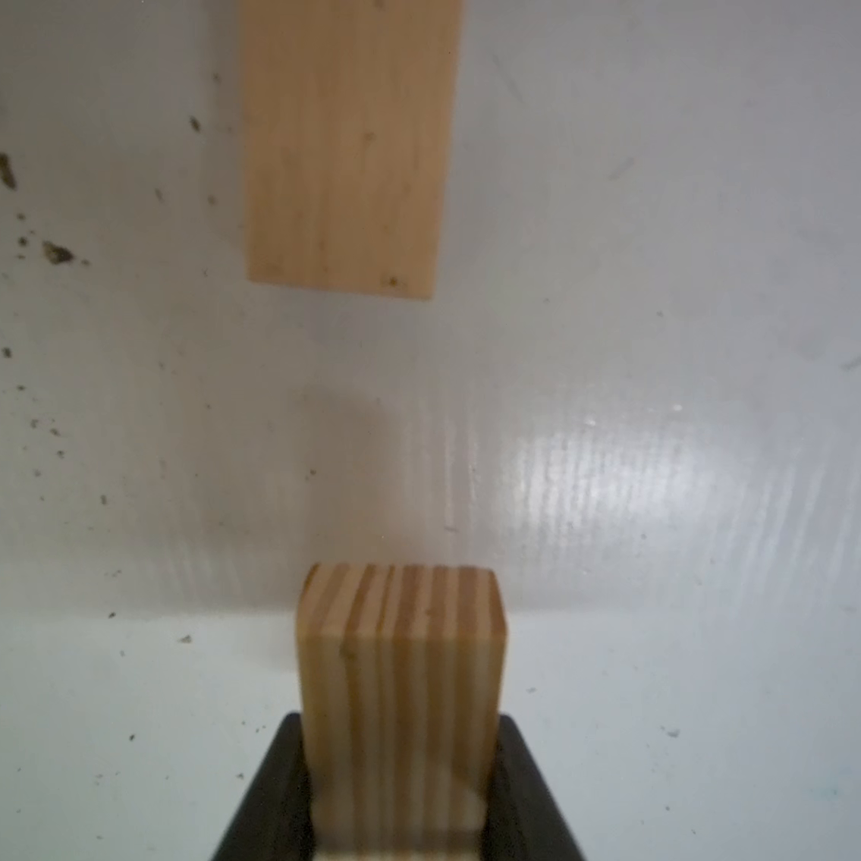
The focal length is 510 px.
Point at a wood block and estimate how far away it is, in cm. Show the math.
Pixel: (348, 67)
Endpoints: (244, 149), (449, 149)
Span in pixels = 449 − 244 = 205 px
Real span ≈ 2.9 cm
Depth = focal length × real span / span in pixels = 510 × 2.9 / 205 = 7.2 cm
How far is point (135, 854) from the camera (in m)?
0.148
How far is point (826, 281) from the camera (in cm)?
8.9
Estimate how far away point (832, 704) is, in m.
0.125
